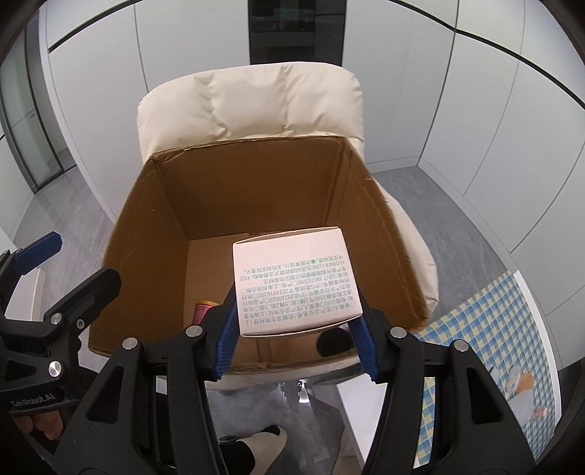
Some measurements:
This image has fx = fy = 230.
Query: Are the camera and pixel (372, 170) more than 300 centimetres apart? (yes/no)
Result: no
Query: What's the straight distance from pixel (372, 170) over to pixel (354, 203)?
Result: Somewhere around 110.5 centimetres.
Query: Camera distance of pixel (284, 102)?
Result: Depth: 44.6 centimetres.
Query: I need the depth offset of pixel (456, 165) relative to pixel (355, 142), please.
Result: Looks like 61.9 centimetres.
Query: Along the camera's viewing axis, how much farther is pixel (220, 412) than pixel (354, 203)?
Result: Looks like 21.6 centimetres.
